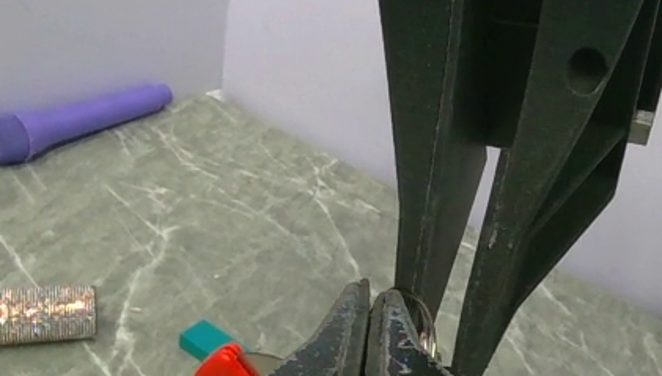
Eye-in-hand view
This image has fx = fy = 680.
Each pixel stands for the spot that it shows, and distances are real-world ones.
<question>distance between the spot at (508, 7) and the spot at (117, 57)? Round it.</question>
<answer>I'd say 69 centimeters.</answer>
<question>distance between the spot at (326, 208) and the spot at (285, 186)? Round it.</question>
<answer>I'd say 6 centimeters.</answer>
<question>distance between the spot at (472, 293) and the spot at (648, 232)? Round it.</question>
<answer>I'd say 61 centimeters.</answer>
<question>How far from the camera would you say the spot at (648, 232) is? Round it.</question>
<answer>Looks like 68 centimeters.</answer>
